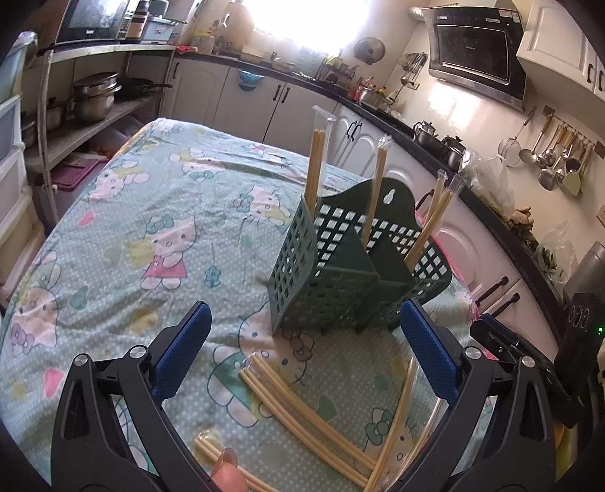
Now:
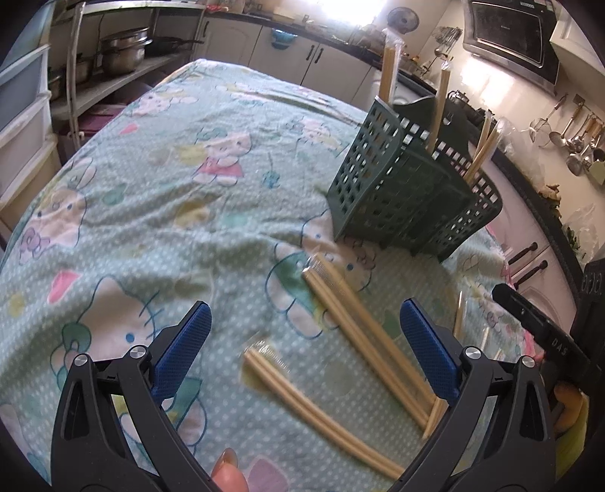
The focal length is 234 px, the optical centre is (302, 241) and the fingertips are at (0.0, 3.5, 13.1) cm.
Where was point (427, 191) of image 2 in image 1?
[357, 289]
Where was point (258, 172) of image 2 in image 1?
[200, 270]
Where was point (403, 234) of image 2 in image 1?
[345, 317]
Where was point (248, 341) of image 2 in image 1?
[197, 429]
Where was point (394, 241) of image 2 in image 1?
[335, 325]
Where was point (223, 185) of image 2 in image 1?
[168, 289]
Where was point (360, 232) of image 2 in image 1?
[296, 325]
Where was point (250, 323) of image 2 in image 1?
[197, 416]
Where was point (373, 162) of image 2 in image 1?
[301, 262]
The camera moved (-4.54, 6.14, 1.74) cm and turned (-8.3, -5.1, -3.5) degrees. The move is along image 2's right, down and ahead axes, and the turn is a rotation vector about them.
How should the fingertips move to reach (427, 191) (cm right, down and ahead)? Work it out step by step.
In image 1: (357, 289)
Lens distortion: too large to triangulate
Depth by eye ≈ 17.9 cm
Right of the camera ≈ 10.8 cm
Down from the camera ≈ -4.4 cm
From the fingertips = (right, down, depth) - fingertips = (10.8, -4.4, 17.9) - (0.0, 3.5, 13.1) = (10.8, -7.9, 4.8) cm
Would the fingertips close on that exact spot? no
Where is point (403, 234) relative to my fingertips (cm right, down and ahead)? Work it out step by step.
In image 1: (345, 317)
Lens distortion: too large to triangulate
Depth by eye ≈ 23.1 cm
Right of the camera ≈ 10.7 cm
Down from the camera ≈ -0.8 cm
From the fingertips = (right, down, depth) - fingertips = (10.7, -0.8, 23.1) - (0.0, 3.5, 13.1) = (10.7, -4.3, 10.0) cm
Would the fingertips close on that exact spot? no
